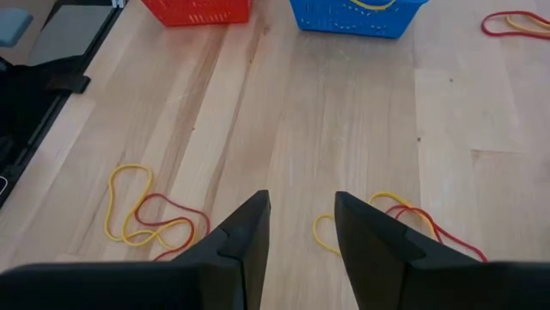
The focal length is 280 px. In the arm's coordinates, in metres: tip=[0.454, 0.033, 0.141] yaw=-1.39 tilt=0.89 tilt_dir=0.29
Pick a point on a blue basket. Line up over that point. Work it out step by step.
Blue basket: at (340, 16)
Going straight down, the gripper lands at: (312, 264)
Gap right in the picture ≈ 0.049 m
Gap up in the picture ≈ 0.259 m
Picture right, in the arm's axes = (cos(yaw), sin(yaw)) = (cos(-1.39), sin(-1.39)) = (0.180, -0.984)
Picture up, in the arm's axes = (-sin(yaw), cos(yaw)) = (0.984, 0.180)
Move = gap right * picture right + gap up * picture up = 0.049 * (0.180, -0.984) + 0.259 * (0.984, 0.180) = (0.264, -0.002) m
New position = tip + move = (0.454, 0.033) + (0.264, -0.002) = (0.718, 0.031) m
Distance to move = sqrt(0.264^2 + (-0.002)^2) = 0.264 m
Lined up before the move (within 0.02 m)? 0.264 >= 0.02, so no
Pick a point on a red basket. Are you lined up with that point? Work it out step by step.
Red basket: at (170, 13)
Going straight down, the gripper lands at: (312, 264)
Gap right in the picture ≈ -0.166 m
Gap up in the picture ≈ 0.309 m
Picture right, in the arm's axes = (cos(yaw), sin(yaw)) = (cos(-1.39), sin(-1.39)) = (0.180, -0.984)
Picture up, in the arm's axes = (-sin(yaw), cos(yaw)) = (0.984, 0.180)
Move = gap right * picture right + gap up * picture up = -0.166 * (0.180, -0.984) + 0.309 * (0.984, 0.180) = (0.274, 0.219) m
New position = tip + move = (0.454, 0.033) + (0.274, 0.219) = (0.728, 0.252) m
Distance to move = sqrt(0.274^2 + 0.219^2) = 0.351 m
Lined up (within 0.02 m)? 0.351 >= 0.02, so no
